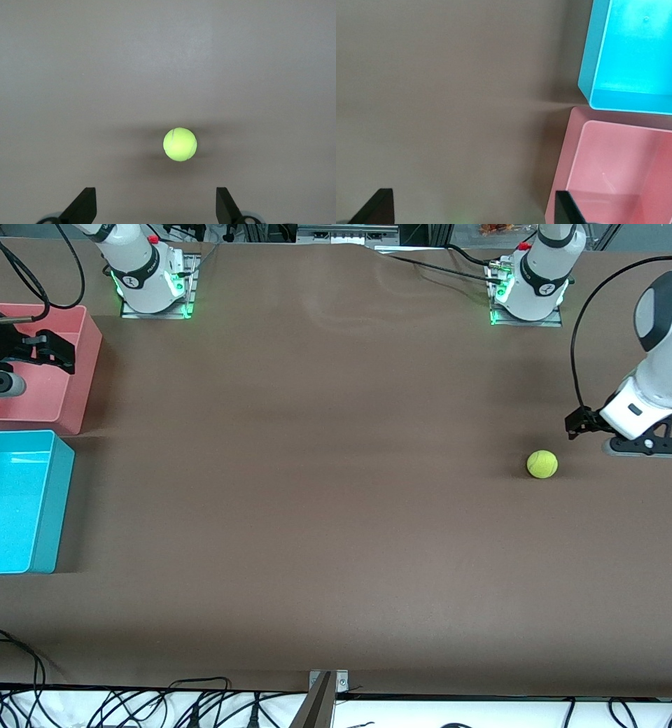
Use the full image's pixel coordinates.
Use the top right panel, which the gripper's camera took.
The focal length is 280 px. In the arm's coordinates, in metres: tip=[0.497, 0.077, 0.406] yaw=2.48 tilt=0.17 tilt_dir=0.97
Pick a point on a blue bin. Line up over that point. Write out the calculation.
Blue bin: at (594, 45)
Going straight down, the gripper lands at: (484, 70)
Gap right in the image ≈ 0.191 m
Gap up in the image ≈ 0.050 m
Image right, in the arm's axes = (cos(yaw), sin(yaw)) = (cos(2.48), sin(2.48)) = (-0.789, 0.614)
Image up, in the arm's axes = (-sin(yaw), cos(yaw)) = (-0.614, -0.789)
Move = gap right × image right + gap up × image up = 0.191 × (-0.789, 0.614) + 0.050 × (-0.614, -0.789) = (-0.181, 0.078) m
Goal = tip + move = (0.497, 0.077) + (-0.181, 0.078) = (0.316, 0.155) m
Distance to move = √((-0.181)² + 0.078²) = 0.197 m
Already lined up (within 0.02 m)? 0.197 ≥ 0.02, so no
